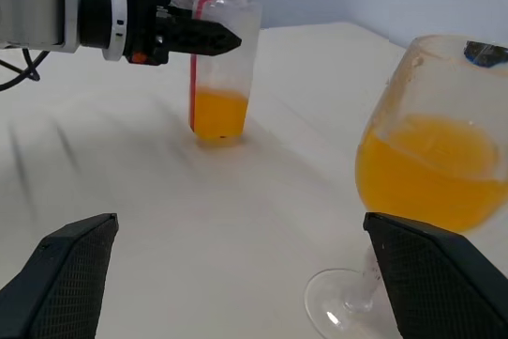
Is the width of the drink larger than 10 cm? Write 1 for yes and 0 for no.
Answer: 0
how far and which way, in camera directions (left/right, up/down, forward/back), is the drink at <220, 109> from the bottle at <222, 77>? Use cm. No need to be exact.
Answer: Left by 0 cm; down by 3 cm; forward by 3 cm
